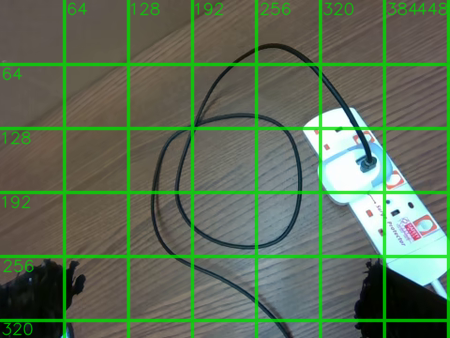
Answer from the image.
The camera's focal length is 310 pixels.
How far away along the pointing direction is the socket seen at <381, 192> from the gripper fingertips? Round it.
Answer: about 21 centimetres
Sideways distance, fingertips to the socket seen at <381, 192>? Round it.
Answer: 17 centimetres to the right
